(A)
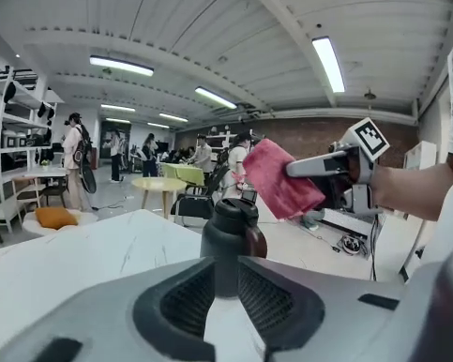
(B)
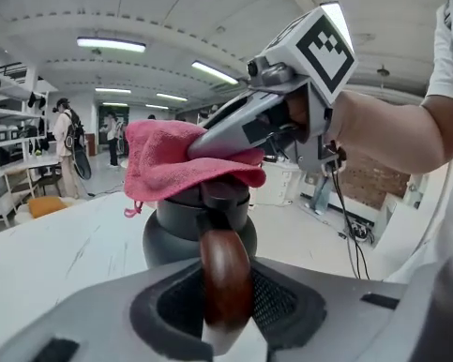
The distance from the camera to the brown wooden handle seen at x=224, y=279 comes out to 0.2 ft.
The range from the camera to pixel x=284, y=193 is 8.4 ft.
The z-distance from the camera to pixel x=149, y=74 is 11.2 ft.
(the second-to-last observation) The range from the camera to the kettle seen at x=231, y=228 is 0.8 ft.
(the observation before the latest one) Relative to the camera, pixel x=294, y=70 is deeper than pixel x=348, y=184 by 6.2 ft.
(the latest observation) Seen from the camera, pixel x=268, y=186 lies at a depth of 8.4 ft.
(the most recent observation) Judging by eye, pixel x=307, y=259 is 4.4 ft from the camera.
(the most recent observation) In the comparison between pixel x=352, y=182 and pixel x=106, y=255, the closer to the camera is pixel x=106, y=255.
